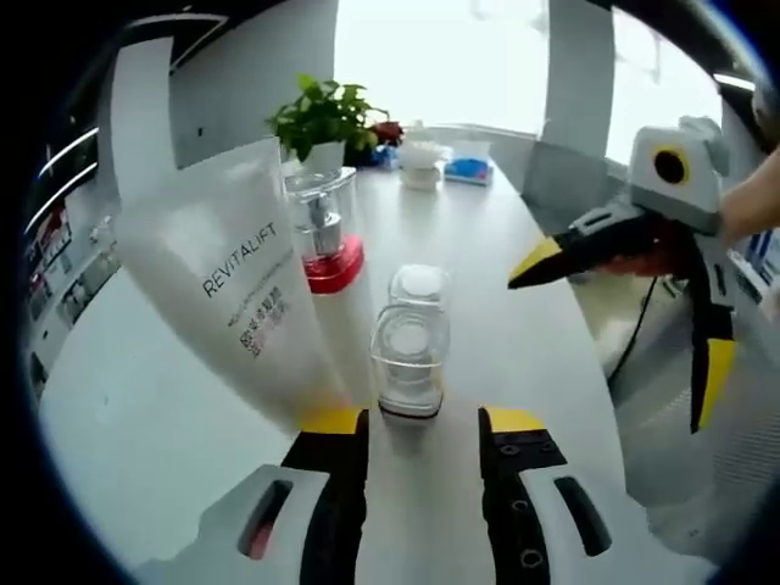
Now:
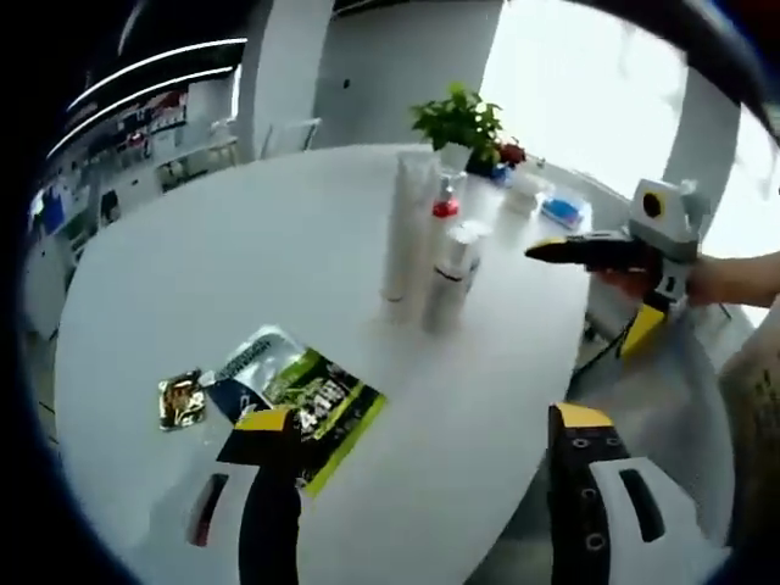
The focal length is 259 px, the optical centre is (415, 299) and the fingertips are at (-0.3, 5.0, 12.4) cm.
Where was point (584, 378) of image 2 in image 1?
[622, 373]
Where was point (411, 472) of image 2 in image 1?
out of view
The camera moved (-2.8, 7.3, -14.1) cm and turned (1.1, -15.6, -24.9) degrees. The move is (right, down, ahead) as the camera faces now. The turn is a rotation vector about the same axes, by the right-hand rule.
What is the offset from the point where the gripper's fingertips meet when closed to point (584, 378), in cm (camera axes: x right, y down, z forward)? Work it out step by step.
In image 1: (622, 373)
Lens distortion: too large to triangulate
Depth ≈ 26.7 cm
Right of the camera ≈ 21.6 cm
Down from the camera ≈ 10.1 cm
From the fingertips = (right, down, depth) − fingertips = (21.6, 10.1, 26.7) − (-0.3, 5.0, 12.4) = (21.9, 5.1, 14.3) cm
Between the fingers? no
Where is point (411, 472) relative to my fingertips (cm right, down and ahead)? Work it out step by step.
In image 1: out of view, so can't triangulate
Depth ≈ 18.1 cm
Right of the camera ≈ -0.3 cm
Down from the camera ≈ 14.5 cm
From the fingertips = (right, down, depth) − fingertips = (-0.3, 14.5, 18.1) − (-0.3, 5.0, 12.4) = (0.0, 9.5, 5.7) cm
Between the fingers? no
